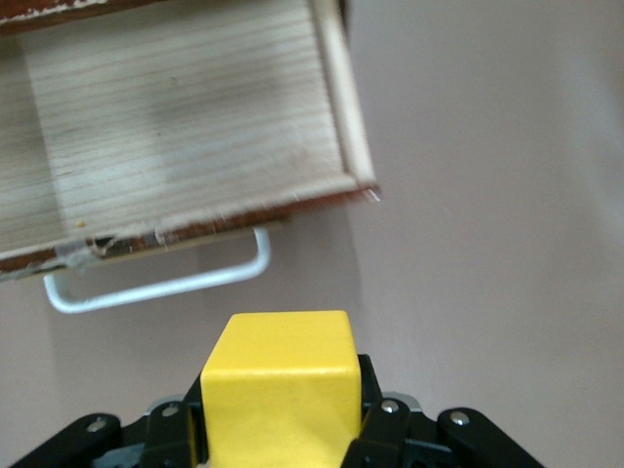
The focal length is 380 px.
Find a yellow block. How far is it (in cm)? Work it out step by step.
Location: (283, 387)
Edges: (202, 389), (360, 389)
Size in pixels = 360 - 202 = 158 px
Actual size ≈ 5.0 cm
Depth = focal length * actual size / size in pixels = 380 * 5.0 / 158 = 12.0 cm
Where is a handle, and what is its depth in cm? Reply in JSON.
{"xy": [57, 287], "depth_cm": 27.8}
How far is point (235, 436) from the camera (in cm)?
11.8
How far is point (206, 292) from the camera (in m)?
0.415
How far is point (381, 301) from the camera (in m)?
0.404
